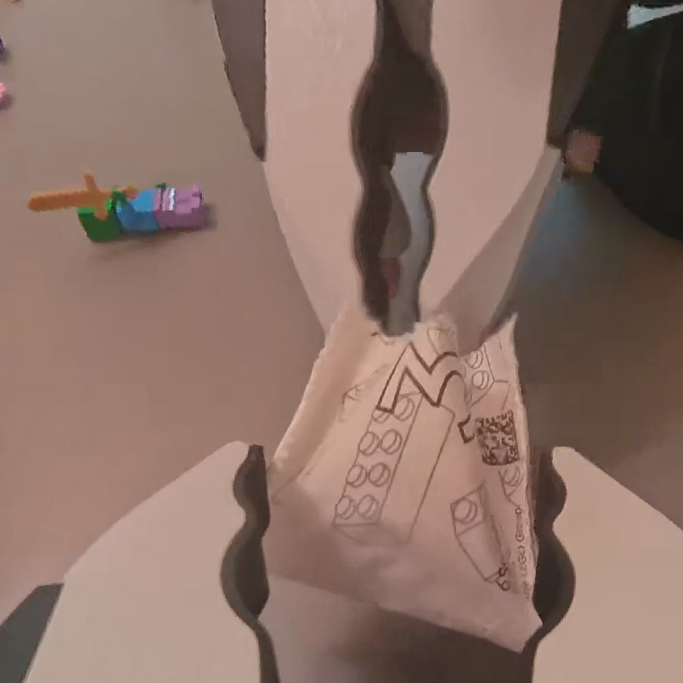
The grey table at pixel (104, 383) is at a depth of 23.0 centimeters.
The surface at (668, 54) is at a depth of 28.2 centimeters.
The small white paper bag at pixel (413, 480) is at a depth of 12.5 centimeters.
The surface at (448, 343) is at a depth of 12.9 centimeters.
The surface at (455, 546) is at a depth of 12.2 centimeters.
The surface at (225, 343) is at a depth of 23.5 centimeters.
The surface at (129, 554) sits 9.4 centimeters from the camera.
